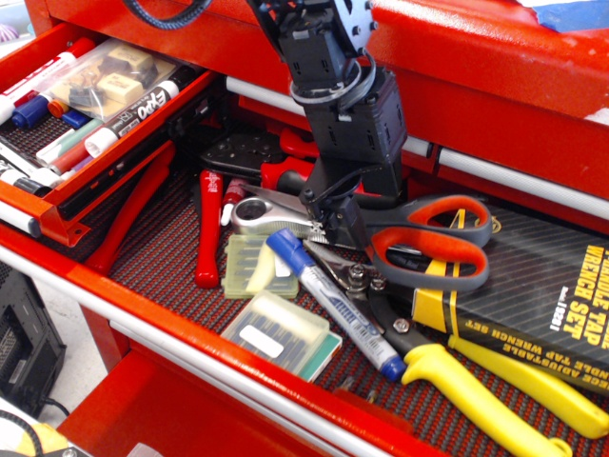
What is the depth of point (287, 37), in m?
0.31
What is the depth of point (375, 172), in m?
0.32
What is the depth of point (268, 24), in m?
0.29
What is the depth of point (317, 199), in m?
0.33
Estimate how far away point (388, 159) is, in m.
0.31
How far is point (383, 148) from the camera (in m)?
0.31
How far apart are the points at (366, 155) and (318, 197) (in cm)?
3.6
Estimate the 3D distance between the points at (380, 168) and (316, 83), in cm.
5.8
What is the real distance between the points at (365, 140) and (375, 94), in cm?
2.4
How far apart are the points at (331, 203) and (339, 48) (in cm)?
8.3
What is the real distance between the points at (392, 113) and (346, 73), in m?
0.03
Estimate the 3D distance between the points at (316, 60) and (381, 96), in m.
0.04
